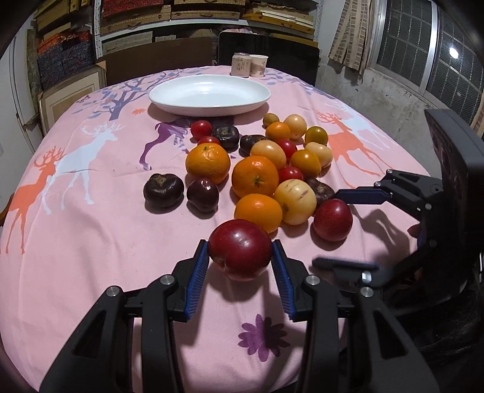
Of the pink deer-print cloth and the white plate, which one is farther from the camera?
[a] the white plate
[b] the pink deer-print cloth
a
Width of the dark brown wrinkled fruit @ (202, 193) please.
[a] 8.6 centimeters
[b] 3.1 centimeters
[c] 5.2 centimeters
b
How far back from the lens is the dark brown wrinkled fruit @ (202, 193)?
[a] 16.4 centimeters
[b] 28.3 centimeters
a
